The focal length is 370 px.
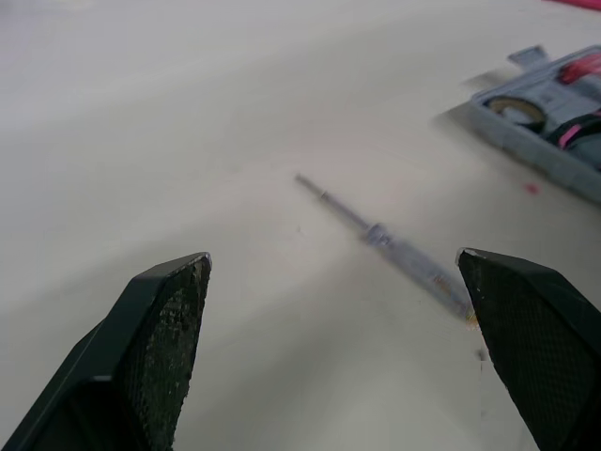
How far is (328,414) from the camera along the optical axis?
0.135 m

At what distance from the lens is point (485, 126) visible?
0.268m

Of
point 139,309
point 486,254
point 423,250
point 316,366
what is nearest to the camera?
point 139,309

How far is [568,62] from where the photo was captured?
326 mm

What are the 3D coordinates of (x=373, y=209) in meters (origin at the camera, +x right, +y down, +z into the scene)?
(0.040, -0.010, 0.210)

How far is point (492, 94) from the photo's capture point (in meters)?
0.287

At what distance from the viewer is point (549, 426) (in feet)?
0.221

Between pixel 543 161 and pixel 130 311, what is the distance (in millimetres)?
262

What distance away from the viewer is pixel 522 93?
0.296 metres

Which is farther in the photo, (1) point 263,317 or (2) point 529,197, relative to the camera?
(2) point 529,197

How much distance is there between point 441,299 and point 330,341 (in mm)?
58

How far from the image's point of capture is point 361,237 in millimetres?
196

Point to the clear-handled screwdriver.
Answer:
[394, 244]

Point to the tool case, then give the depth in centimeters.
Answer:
[545, 132], 26.1 centimeters

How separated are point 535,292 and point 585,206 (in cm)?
19.9

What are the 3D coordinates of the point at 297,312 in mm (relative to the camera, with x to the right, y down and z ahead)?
(-3, 39, 165)

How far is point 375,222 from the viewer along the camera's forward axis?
0.668 ft

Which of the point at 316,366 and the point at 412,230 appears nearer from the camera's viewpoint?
the point at 316,366

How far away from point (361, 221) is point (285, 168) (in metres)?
0.061
